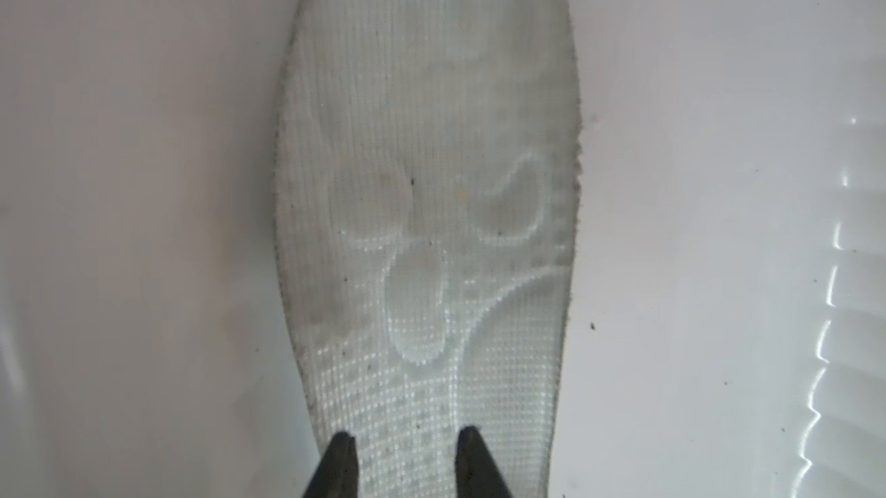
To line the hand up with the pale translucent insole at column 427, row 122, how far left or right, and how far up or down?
Right by 5 mm, up by 51 mm.
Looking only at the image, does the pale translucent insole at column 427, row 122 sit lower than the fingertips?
No.
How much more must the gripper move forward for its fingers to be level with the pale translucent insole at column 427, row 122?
48 mm.
